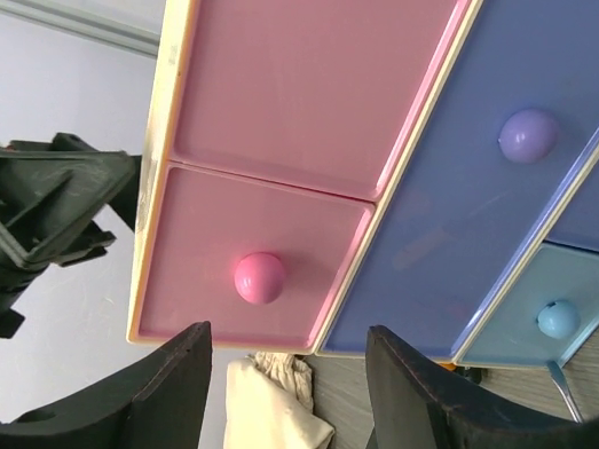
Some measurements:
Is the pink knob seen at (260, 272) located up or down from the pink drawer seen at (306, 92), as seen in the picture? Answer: Down
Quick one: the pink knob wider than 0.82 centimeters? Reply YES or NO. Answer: YES
